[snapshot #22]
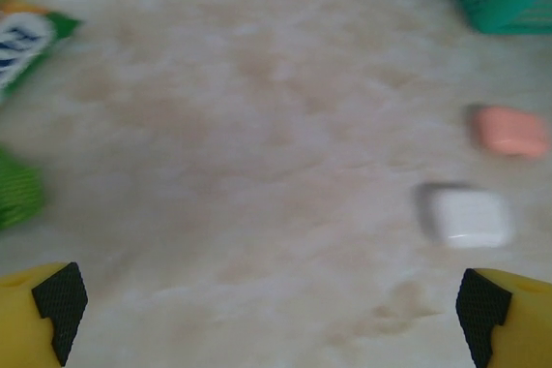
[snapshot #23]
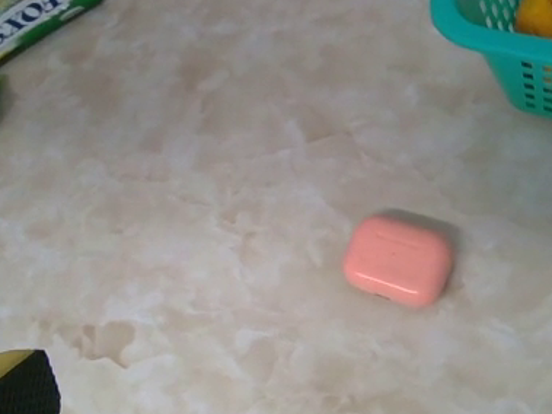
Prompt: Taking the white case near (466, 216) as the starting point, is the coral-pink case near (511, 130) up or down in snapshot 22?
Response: up

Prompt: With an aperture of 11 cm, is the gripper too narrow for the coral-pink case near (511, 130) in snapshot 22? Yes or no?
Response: no

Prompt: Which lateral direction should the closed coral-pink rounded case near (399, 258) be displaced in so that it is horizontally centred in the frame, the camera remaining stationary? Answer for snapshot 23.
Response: left

